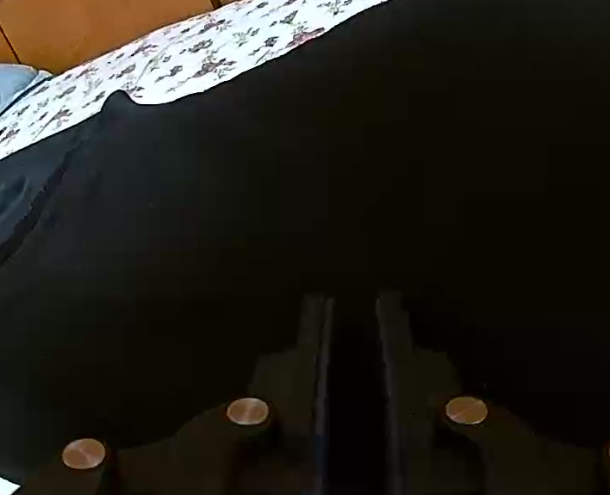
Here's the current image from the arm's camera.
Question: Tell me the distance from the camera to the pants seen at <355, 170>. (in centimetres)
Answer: 15.7

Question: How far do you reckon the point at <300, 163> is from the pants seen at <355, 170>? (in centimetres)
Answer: 2.2

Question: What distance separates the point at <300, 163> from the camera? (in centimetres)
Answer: 17.0

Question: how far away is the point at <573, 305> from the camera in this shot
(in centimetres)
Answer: 11.2

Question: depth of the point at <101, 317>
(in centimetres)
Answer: 16.9

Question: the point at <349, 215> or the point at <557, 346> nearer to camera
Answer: point at <557, 346>

